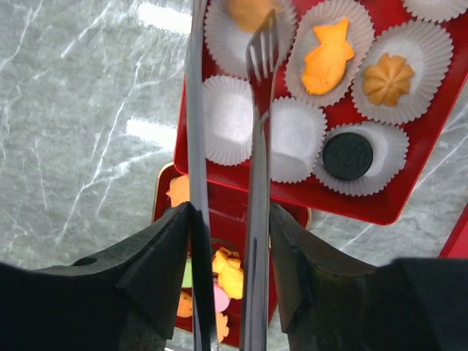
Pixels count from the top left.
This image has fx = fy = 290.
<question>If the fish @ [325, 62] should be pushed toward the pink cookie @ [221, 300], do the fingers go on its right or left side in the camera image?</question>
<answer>right</answer>
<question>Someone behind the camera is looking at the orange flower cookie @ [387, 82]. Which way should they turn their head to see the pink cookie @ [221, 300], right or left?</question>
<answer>left</answer>
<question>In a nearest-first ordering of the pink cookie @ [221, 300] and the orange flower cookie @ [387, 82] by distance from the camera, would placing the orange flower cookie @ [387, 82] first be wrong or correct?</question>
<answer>correct</answer>
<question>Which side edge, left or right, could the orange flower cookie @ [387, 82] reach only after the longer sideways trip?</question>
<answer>left</answer>
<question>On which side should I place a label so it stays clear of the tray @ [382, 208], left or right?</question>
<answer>left</answer>
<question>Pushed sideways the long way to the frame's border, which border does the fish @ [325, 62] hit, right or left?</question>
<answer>left</answer>
